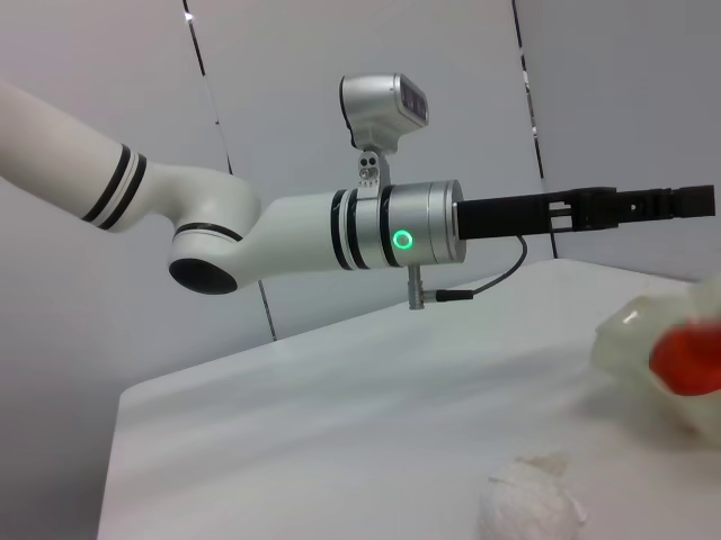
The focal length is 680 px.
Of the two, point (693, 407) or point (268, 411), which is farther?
point (268, 411)

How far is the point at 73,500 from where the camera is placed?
82.8 cm

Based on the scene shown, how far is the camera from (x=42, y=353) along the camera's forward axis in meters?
0.788

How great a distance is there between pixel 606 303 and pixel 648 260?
9.4cm

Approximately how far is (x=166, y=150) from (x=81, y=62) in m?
0.125

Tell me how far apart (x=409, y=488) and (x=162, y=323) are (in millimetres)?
472

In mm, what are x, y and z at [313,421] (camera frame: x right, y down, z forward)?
(-46, 128, 583)

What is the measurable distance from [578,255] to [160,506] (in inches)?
24.07

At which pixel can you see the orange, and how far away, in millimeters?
(687, 358), 437 millimeters

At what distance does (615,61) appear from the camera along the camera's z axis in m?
0.726

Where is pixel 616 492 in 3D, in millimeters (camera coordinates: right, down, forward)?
(142, 126, 393)

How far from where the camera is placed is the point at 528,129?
0.902m

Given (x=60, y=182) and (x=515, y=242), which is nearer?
(x=60, y=182)

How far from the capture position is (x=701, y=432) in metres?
0.414

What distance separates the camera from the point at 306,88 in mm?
818

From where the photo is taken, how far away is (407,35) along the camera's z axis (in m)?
0.838

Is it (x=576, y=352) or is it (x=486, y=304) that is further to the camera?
(x=486, y=304)

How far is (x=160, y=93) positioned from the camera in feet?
2.550
